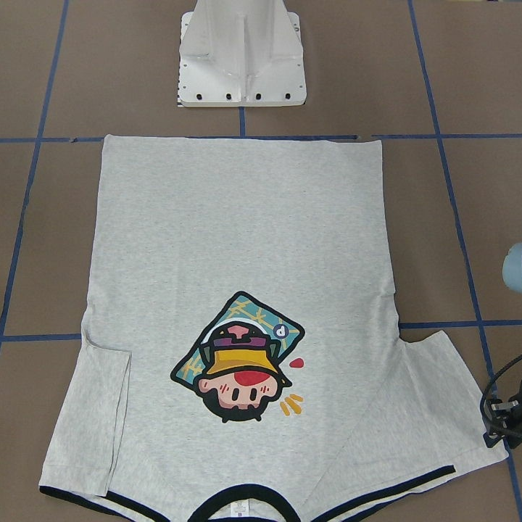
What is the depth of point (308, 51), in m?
1.096
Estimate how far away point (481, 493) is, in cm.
74.2
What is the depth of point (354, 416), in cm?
78.0
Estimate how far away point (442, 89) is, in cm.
107.9
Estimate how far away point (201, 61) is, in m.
1.060
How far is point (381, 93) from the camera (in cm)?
106.5
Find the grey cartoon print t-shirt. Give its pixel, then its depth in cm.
(243, 354), 81.3 cm
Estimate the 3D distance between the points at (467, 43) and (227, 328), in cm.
85.7
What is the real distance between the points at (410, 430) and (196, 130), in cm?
68.4
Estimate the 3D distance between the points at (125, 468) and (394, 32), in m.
1.043
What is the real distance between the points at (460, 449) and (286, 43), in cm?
83.2
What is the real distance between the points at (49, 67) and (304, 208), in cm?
63.0
